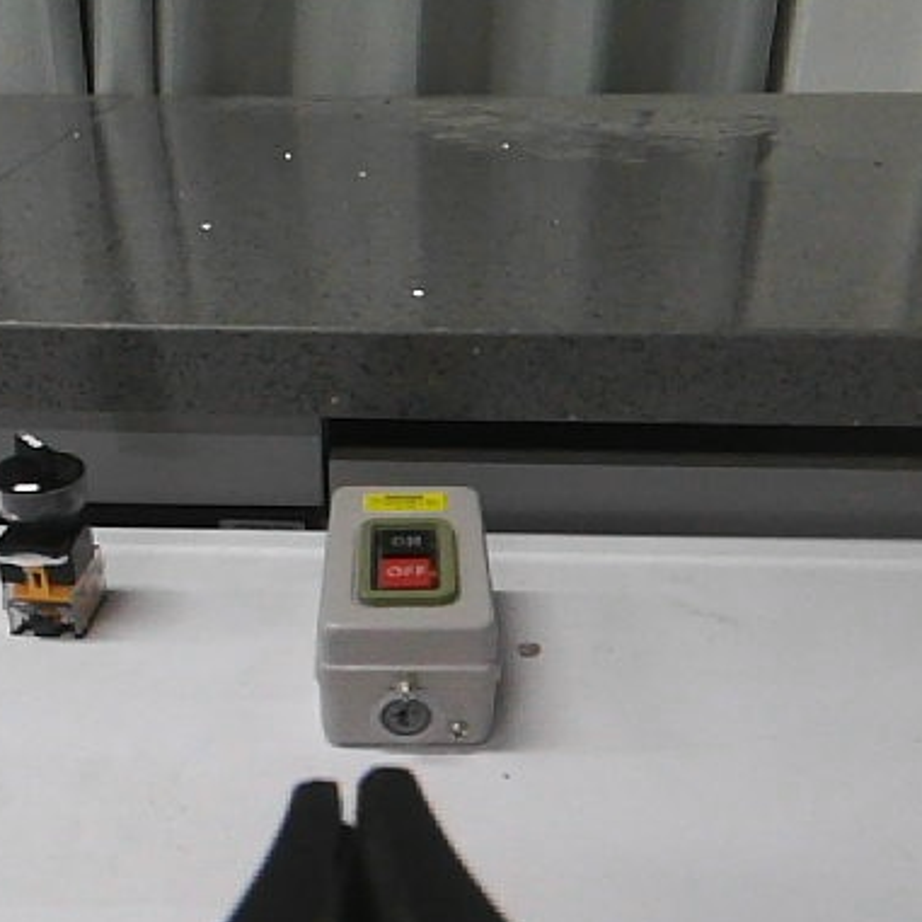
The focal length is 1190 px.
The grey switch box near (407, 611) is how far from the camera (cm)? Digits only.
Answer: 38
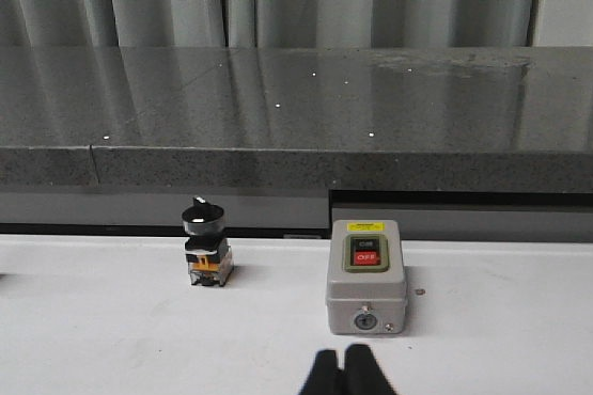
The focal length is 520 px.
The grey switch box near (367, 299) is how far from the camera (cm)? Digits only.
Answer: 38
